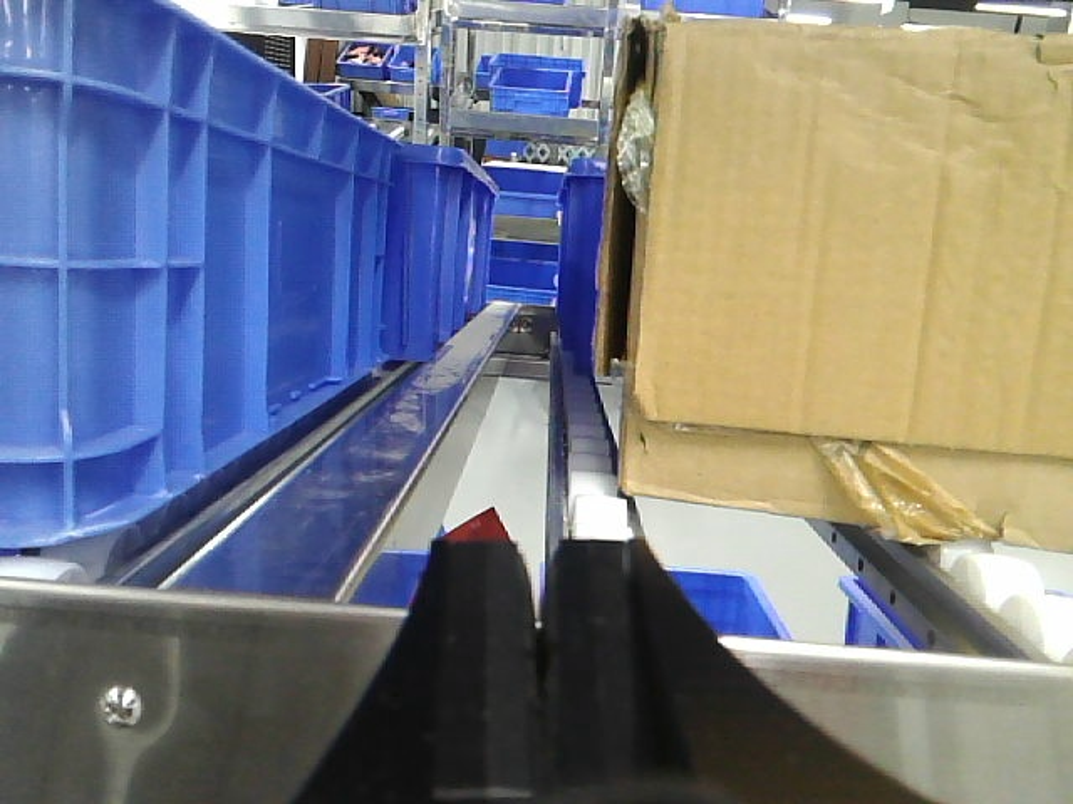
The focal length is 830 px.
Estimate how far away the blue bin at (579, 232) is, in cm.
66.3
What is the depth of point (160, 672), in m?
0.195
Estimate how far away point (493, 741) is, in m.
0.074
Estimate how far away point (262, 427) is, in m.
0.364
